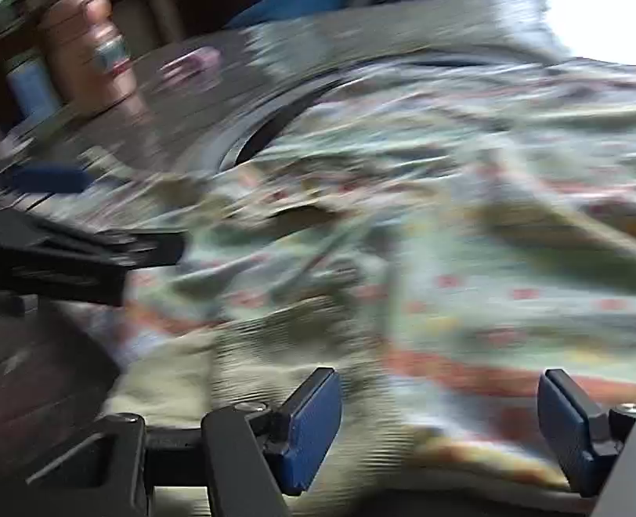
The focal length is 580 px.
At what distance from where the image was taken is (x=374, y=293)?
9.18 inches

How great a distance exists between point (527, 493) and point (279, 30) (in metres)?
0.711

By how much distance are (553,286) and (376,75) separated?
0.306m

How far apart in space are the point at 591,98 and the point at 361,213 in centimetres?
17.4

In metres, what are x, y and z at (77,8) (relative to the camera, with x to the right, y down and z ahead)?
(-0.307, -0.294, 0.623)

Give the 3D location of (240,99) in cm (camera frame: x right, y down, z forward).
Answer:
(-7.7, -14.9, 53.6)

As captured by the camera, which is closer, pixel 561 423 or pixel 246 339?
pixel 561 423

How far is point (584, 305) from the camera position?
0.195 meters

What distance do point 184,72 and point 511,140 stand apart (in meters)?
0.492

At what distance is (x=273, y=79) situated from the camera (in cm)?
55.6

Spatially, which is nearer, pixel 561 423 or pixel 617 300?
pixel 561 423

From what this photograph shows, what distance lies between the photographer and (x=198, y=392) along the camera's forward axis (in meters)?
0.214

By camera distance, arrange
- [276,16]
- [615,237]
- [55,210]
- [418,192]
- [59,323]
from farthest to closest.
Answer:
[276,16], [55,210], [59,323], [418,192], [615,237]

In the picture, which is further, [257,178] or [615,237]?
[257,178]

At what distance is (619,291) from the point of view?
195 mm

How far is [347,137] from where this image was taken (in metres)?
0.397

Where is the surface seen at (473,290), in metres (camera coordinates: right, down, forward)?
(0.062, 0.013, 0.226)

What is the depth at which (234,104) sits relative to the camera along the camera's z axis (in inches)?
20.90

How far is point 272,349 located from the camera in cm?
23.0

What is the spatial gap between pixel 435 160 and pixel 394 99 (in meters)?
0.120

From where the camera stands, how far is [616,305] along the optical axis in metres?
0.189

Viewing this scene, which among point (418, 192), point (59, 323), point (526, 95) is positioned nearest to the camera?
point (418, 192)

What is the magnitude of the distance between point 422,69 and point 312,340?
0.308 m
